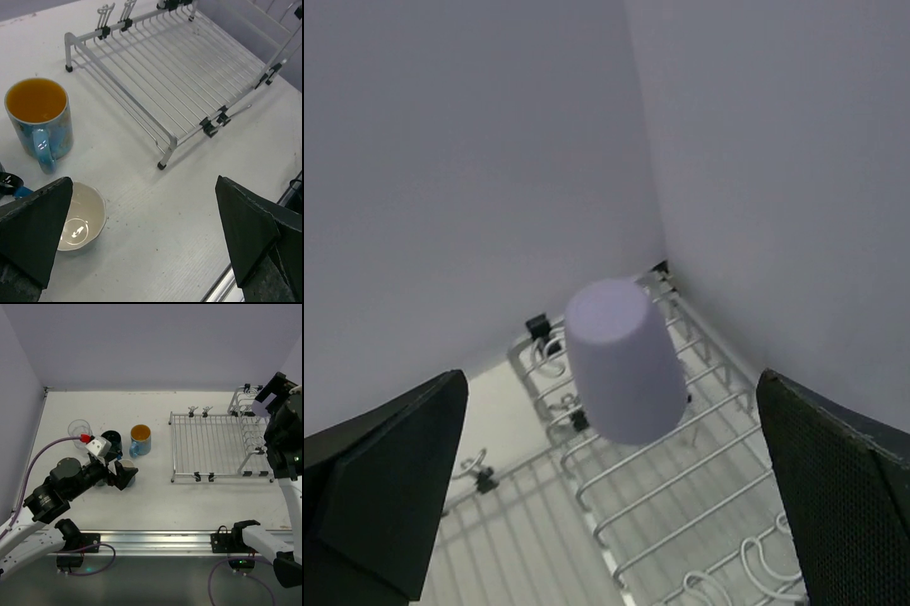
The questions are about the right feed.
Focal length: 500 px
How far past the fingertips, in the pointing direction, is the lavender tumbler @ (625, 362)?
79 millimeters.
